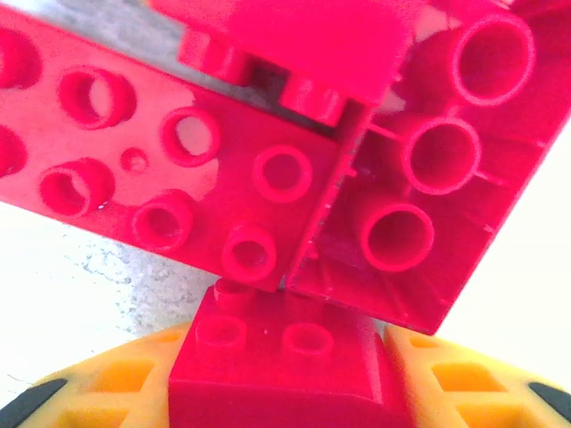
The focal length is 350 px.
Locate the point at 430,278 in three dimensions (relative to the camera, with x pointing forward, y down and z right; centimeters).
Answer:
(7.1, 1.3, 2.9)

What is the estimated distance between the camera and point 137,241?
0.199ft

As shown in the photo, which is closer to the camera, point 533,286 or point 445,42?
point 445,42

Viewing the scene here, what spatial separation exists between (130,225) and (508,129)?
0.233 feet

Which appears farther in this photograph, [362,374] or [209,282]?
[209,282]

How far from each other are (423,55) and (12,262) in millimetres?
104

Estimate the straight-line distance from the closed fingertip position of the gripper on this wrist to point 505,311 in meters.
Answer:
0.059

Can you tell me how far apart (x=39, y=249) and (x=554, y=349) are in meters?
0.142

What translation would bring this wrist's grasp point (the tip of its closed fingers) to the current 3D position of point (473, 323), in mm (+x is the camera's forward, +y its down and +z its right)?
(3, -5, 49)

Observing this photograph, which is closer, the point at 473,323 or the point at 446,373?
the point at 446,373

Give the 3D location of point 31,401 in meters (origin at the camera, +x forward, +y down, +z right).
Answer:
(0.057, 0.031, -0.042)

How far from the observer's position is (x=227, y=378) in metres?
0.061

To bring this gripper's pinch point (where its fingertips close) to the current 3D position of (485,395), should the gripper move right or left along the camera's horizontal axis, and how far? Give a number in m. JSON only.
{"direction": "right", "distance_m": 0.031}

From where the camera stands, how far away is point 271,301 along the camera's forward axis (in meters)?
0.079

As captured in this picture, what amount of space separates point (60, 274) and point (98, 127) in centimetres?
5.1

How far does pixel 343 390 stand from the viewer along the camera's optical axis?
0.198 feet

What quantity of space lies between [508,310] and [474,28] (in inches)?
3.01

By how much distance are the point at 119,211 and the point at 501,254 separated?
0.090 metres

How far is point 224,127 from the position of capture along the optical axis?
5.8cm

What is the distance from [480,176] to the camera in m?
0.064

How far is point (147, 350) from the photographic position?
74 mm

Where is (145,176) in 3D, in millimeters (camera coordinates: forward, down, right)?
(60, -7, -25)

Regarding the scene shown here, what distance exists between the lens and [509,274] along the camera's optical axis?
92mm

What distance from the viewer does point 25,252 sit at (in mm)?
85
